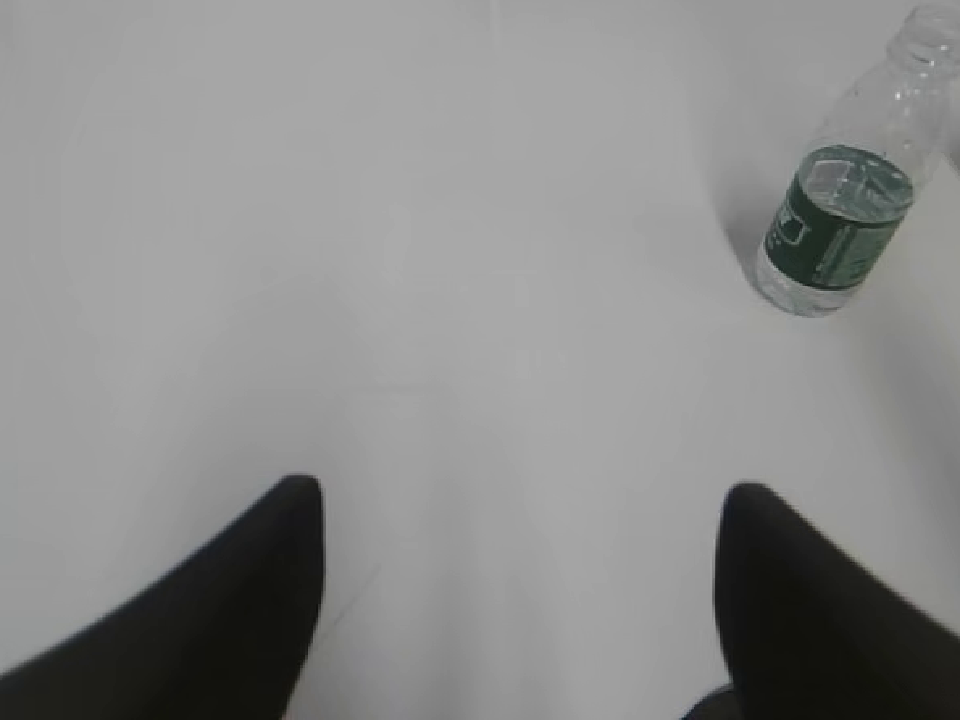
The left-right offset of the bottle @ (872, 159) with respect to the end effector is 16.6 cm right.
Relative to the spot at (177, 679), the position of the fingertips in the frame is higher.
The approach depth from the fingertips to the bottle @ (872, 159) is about 28.0 cm.
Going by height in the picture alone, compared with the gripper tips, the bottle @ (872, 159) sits higher.
